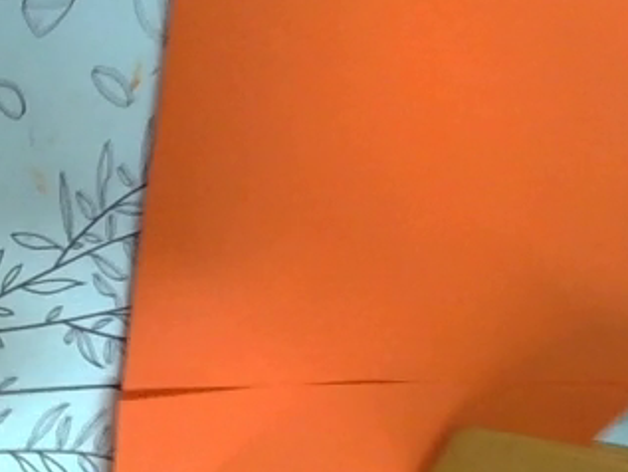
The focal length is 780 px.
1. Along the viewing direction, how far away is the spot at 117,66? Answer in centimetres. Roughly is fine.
Approximately 11cm.
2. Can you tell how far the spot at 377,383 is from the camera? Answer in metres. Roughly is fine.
0.15m.
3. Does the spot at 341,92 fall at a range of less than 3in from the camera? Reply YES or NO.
NO.
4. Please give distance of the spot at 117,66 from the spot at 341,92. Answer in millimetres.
I'd say 42mm.
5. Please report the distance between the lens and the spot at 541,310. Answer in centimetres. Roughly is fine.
About 18cm from the camera.
